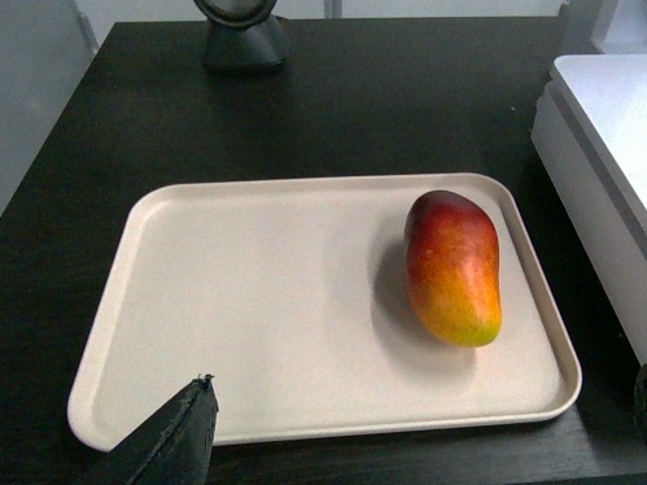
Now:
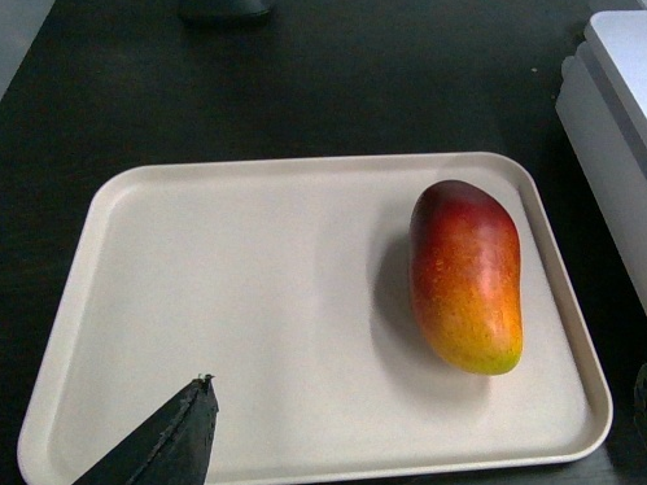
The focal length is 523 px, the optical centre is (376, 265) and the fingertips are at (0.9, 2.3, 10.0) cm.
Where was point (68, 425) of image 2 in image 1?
[109, 395]
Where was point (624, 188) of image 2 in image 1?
[589, 201]
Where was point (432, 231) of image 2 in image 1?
[422, 227]
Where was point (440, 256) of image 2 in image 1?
[429, 246]
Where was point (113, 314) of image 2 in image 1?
[148, 305]
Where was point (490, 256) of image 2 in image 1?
[472, 245]
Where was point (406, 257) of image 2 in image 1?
[402, 254]
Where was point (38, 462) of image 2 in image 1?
[84, 423]
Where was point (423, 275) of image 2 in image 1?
[415, 262]
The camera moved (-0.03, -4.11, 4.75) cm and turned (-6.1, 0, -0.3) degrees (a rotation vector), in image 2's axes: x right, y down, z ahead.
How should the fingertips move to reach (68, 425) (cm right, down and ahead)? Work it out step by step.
In image 1: (109, 395)
Lens distortion: small
With the camera's turn undone = (109, 395) rotated by (6.1, 0, 0.3) degrees = (114, 336)
Shift in y = 336 - 425 = -89 px
Pixels from centre = 336 - 265 = 71 px
Depth = (focal length × move down - pixels from centre × move ahead) / shift = (523 × (-4.11) - 71 × 4.75) / (-89) = (-2149.53 - 337.25) / (-89) = -2486.78 / (-89) = 27.9 cm
Right of the camera ≈ -16.5 cm
Down from the camera ≈ 8.7 cm
Offset = (right, down, depth) - fingertips = (-16.5, 8.7, 27.9) - (0.9, 2.3, 10.0) = (-17.4, 6.4, 17.9) cm
Would the fingertips close on that exact spot? no
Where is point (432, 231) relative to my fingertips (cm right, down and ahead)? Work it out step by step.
In image 1: (422, 227)
Lens distortion: small
With the camera's turn undone = (422, 227) rotated by (6.1, 0, 0.3) degrees = (423, 171)
Shift in y = 171 - 231 = -60 px
Pixels from centre = 171 - 265 = -94 px
Depth = (focal length × move down - pixels from centre × move ahead) / shift = (523 × (-4.11) - (-94) × 4.75) / (-60) = (-2149.53 - (-446.5)) / (-60) = -1703.03 / (-60) = 28.4 cm
Right of the camera = (x - centre x) × depth / focal length = (432 - 376) × 28.4 / 523 = 3.0 cm
Down from the camera = (y - centre y) × depth / focal length = (231 - 265) × 28.4 / 523 = -1.8 cm
Offset = (right, down, depth) - fingertips = (3.0, -1.8, 28.4) - (0.9, 2.3, 10.0) = (2.1, -4.1, 18.4) cm
Would the fingertips close on that exact spot? no
